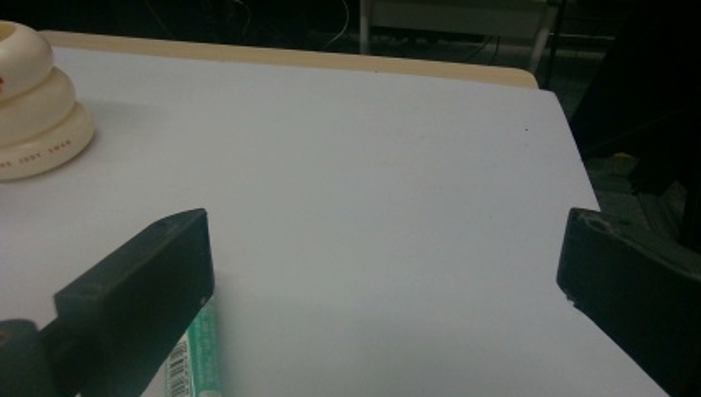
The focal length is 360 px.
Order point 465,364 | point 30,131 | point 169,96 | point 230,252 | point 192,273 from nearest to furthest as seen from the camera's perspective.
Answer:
point 192,273 → point 465,364 → point 230,252 → point 30,131 → point 169,96

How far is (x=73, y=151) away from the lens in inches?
12.02

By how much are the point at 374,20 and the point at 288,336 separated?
65.38 inches

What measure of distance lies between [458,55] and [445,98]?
5.611ft

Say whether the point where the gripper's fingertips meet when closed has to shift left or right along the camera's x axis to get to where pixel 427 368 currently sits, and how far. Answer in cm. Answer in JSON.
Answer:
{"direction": "right", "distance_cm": 3.2}

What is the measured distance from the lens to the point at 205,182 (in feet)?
0.96

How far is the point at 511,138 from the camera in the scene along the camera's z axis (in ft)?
1.08

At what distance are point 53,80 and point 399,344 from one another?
33.1 cm

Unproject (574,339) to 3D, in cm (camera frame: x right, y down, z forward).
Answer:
(12.5, 7.9, 19.8)

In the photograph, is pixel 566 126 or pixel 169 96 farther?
pixel 169 96

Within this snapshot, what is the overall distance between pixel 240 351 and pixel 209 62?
38.4 centimetres

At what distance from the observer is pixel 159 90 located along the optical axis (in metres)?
0.41

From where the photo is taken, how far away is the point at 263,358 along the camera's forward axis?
19.3 cm

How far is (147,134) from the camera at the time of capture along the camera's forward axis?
34.2cm

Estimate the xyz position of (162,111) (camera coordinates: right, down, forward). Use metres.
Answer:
(-0.194, -0.089, 0.371)

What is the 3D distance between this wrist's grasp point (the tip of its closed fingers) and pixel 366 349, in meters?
0.11

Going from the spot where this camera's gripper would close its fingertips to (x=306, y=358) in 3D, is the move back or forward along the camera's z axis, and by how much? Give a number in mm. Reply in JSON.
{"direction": "forward", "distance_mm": 80}

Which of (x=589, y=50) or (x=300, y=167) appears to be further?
(x=589, y=50)

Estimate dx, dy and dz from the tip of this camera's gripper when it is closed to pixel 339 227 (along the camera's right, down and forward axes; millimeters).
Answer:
(-16, 15, 145)

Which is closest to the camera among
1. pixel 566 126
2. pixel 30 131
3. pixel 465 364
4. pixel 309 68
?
pixel 465 364

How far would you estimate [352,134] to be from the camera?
336mm

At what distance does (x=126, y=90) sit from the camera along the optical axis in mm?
407

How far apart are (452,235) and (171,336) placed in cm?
20.6

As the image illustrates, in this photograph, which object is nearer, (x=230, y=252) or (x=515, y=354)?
(x=515, y=354)

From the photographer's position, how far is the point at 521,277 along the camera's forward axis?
0.23 meters

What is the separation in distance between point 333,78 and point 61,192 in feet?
0.92

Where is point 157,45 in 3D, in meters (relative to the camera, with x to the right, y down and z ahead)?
(-0.293, -0.233, 0.545)
